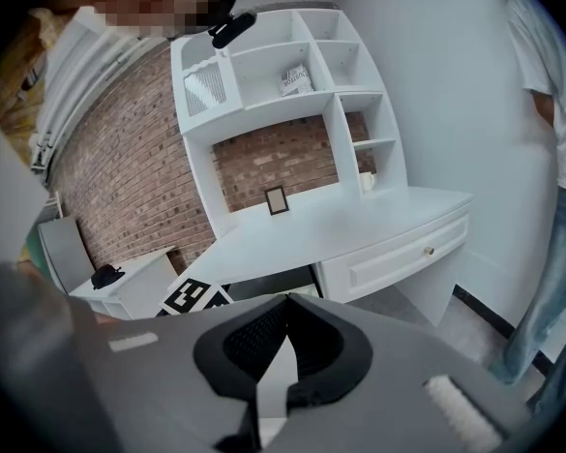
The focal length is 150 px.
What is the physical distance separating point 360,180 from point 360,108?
0.449 metres

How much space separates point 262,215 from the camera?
84.3 cm

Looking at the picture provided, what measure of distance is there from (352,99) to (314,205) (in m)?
0.572

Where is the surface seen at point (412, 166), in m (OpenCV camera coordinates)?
(0.883, -0.400, 0.739)

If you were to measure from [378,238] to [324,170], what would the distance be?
0.693 m

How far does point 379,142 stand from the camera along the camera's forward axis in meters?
0.541

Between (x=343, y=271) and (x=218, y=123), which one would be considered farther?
(x=218, y=123)

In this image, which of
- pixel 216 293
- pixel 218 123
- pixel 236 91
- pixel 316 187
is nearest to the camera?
pixel 216 293

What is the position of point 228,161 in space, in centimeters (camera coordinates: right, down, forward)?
(-33.7, -40.2, 82.1)

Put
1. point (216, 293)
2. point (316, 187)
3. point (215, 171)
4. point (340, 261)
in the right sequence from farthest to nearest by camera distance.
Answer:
1. point (316, 187)
2. point (215, 171)
3. point (340, 261)
4. point (216, 293)

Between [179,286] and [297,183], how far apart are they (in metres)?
0.825

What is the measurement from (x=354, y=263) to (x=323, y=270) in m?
0.072

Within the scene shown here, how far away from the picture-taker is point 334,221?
1.467 ft

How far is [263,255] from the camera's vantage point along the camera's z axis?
36.5cm

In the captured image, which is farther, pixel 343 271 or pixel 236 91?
pixel 236 91

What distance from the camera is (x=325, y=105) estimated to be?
58.1 centimetres

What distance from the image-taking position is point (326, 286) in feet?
1.029

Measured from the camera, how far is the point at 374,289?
1.042ft

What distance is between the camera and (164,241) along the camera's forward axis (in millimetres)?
953

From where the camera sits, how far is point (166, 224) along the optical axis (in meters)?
0.917

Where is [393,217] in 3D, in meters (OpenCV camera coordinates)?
(0.300, -0.023, 0.336)

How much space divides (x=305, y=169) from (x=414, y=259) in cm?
73.7

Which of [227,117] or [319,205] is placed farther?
[319,205]
